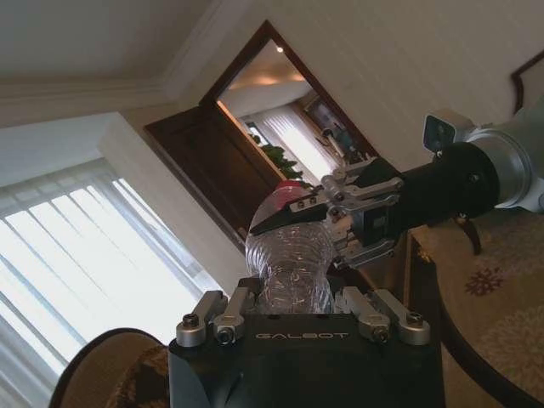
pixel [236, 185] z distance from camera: 2.50 m
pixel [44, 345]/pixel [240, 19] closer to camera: pixel [44, 345]
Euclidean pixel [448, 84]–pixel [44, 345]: 2.82 m
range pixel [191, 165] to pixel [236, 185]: 0.36 m
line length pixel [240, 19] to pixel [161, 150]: 1.05 m
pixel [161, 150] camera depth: 2.35 m
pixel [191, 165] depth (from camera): 2.39 m
